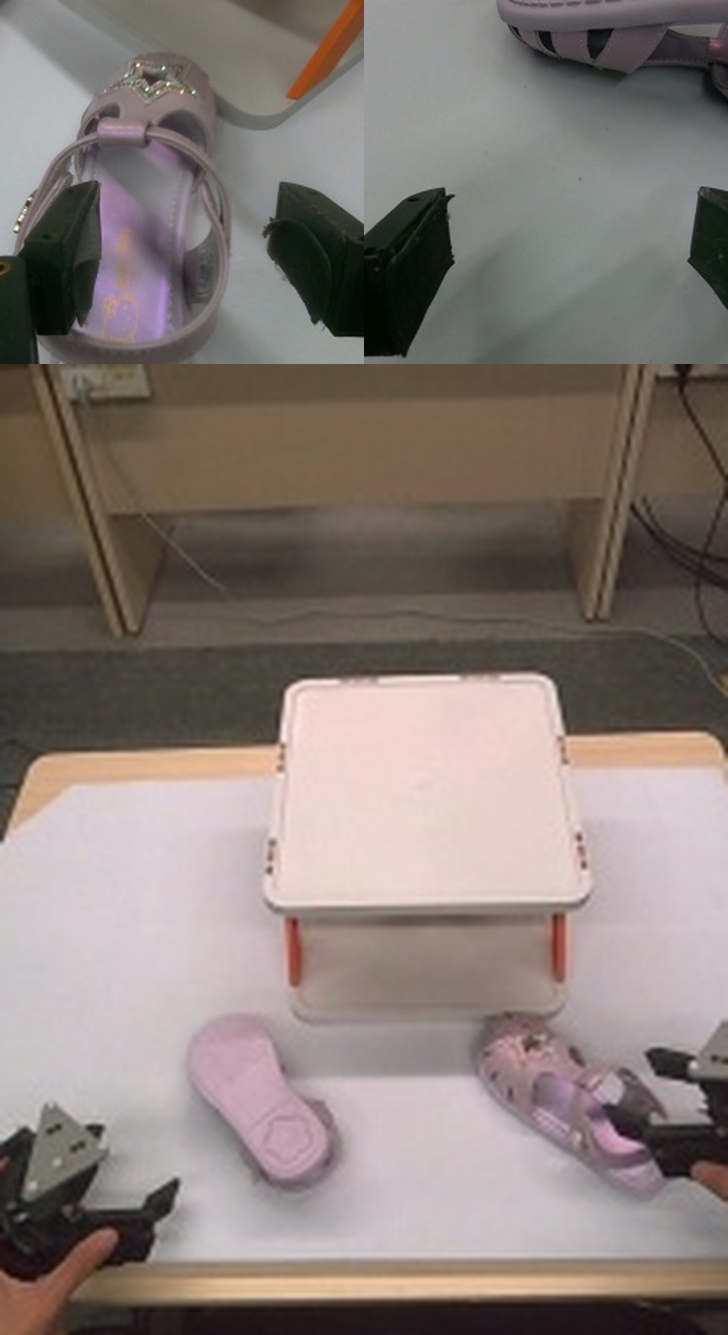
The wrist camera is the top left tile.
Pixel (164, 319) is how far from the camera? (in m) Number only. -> 0.128
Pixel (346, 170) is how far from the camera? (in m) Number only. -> 0.192
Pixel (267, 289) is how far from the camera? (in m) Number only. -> 0.151
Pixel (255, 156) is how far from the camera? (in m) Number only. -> 0.193
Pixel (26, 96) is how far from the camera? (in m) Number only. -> 0.211
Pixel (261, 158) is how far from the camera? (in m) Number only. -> 0.193
